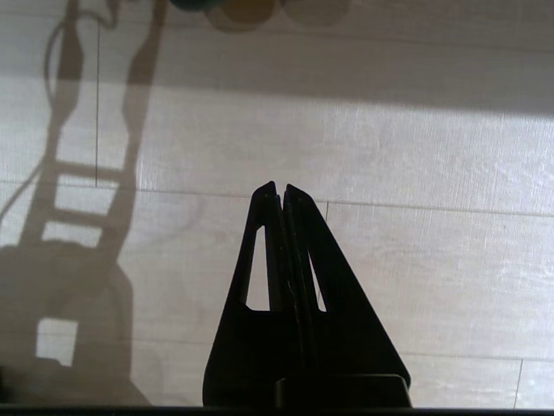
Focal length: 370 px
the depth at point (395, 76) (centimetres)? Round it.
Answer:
Roughly 43cm from the viewpoint.
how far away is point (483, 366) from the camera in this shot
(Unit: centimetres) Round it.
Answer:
About 49cm from the camera.
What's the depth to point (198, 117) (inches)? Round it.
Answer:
Point (198, 117) sits about 17in away.
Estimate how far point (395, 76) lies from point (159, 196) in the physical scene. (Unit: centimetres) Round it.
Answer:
It comes to 31cm.
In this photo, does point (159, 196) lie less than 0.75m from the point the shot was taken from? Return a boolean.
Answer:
True
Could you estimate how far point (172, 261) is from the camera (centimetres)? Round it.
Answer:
Looks like 45cm.
